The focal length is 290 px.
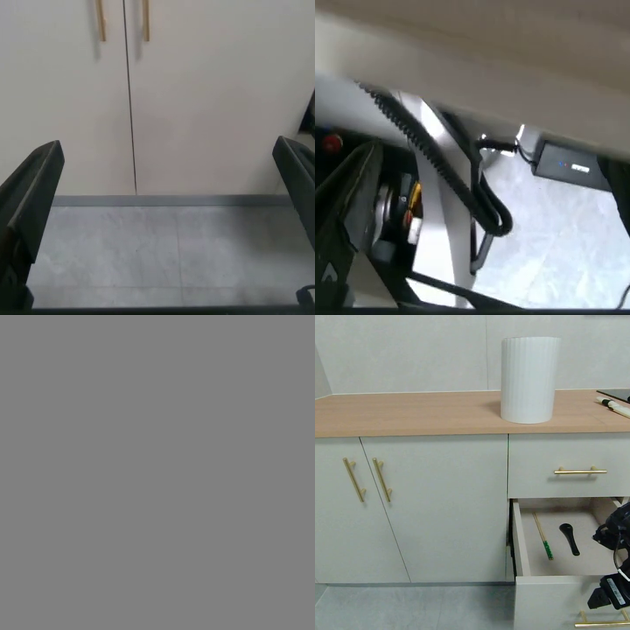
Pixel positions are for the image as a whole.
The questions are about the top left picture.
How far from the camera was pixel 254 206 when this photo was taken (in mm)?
962

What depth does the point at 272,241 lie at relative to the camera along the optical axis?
875mm

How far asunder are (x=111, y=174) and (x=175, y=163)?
7.23 inches

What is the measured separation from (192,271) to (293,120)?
49.1cm

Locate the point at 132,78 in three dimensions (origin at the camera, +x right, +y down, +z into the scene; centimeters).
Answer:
(-5.4, -17.2, 61.2)

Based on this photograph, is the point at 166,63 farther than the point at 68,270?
No

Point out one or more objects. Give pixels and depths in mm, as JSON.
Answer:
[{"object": "cabinet doors", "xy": [123, 88], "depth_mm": 626}]

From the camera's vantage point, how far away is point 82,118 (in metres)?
0.672

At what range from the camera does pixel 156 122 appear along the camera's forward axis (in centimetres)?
69.0

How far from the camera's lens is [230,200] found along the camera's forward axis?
96.3 cm

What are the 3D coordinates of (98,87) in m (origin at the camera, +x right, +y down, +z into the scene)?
(-0.130, -0.156, 0.622)

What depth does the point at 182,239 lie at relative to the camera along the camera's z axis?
2.884ft

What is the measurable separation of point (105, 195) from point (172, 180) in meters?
0.239

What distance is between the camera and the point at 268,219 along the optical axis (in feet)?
3.046

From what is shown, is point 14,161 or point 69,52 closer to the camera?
point 69,52

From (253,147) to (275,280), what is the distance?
0.384 meters

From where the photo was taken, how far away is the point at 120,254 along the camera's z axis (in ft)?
2.760
